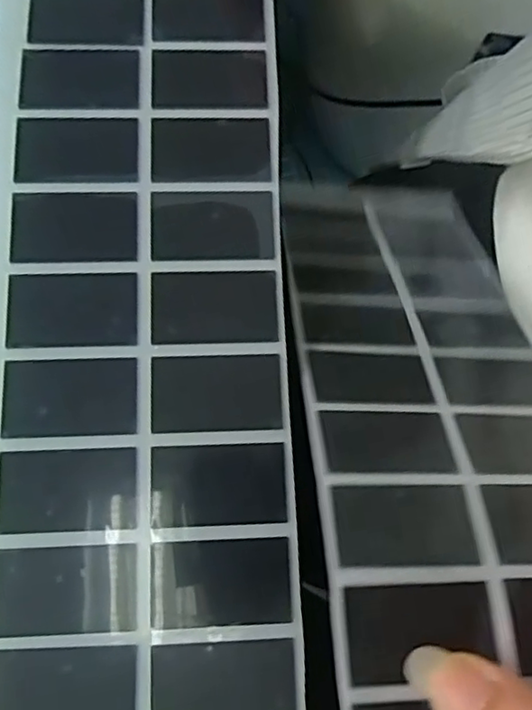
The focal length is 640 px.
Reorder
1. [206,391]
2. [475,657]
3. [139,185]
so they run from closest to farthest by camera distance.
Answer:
1. [475,657]
2. [206,391]
3. [139,185]

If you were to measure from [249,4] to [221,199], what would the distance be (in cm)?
8.3

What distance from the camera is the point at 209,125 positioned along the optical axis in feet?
0.77

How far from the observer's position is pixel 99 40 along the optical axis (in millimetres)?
245

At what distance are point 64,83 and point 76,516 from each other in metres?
0.15

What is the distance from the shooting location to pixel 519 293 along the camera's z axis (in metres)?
0.31

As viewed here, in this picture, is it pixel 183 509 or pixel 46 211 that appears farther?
pixel 46 211

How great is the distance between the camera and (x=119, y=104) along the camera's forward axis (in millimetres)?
235

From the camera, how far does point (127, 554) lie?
18.5 cm

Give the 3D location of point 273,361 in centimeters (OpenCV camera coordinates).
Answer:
(0.2, 0.3, 20.6)

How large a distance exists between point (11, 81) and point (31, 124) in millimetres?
17

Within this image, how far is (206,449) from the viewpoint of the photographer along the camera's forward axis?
0.20m

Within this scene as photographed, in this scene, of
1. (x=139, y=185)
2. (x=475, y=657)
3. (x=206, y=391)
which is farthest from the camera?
(x=139, y=185)

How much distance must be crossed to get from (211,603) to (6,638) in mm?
58

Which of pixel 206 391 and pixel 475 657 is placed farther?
pixel 206 391

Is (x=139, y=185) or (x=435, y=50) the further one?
(x=435, y=50)

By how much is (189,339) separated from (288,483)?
5.6 cm

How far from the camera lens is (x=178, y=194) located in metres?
0.23

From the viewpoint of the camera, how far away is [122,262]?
0.707 ft

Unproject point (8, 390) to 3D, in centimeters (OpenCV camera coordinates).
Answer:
(-8.0, 1.2, 20.1)

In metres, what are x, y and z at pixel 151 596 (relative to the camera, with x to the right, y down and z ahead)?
(-0.033, 0.070, 0.180)

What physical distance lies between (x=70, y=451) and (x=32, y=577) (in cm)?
3.8

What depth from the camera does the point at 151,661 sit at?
6.86 inches
